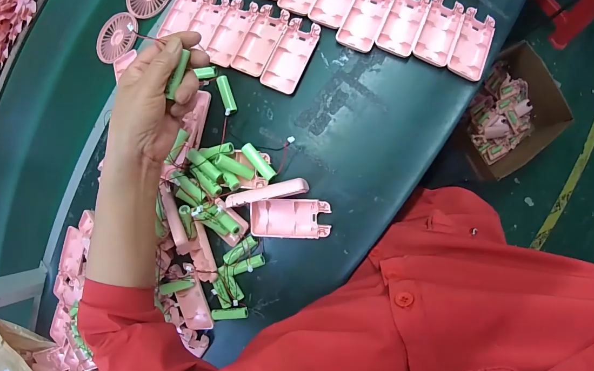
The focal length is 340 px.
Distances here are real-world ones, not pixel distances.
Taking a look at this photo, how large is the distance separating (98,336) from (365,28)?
0.453 m

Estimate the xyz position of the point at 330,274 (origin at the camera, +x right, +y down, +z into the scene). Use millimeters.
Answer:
(40, 109, 396)

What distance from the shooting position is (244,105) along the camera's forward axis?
0.407 meters

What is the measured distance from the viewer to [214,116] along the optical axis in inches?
16.19

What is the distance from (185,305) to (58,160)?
1.159 ft

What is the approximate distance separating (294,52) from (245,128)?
0.112 m

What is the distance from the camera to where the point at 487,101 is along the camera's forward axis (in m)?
0.931

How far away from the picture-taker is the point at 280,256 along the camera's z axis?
0.404 meters

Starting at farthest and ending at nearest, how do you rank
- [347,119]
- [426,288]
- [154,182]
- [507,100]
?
[507,100]
[347,119]
[154,182]
[426,288]

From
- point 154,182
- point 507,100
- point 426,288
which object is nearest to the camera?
point 426,288

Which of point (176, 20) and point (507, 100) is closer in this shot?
point (176, 20)

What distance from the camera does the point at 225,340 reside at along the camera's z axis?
0.425 metres

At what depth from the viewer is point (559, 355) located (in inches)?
5.39

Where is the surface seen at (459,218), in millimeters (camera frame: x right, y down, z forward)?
(220, 47, 418)

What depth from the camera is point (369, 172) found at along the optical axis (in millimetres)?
381

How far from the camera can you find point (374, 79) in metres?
0.379

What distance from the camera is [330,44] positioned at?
1.259 ft

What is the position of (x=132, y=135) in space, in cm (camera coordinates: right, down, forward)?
(-13.6, -3.9, 25.0)

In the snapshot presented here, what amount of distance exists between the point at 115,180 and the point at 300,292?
254 millimetres

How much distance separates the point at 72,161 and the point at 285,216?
15.42 inches

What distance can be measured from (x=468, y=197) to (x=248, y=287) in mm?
345

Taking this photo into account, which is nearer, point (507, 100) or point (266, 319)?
point (266, 319)
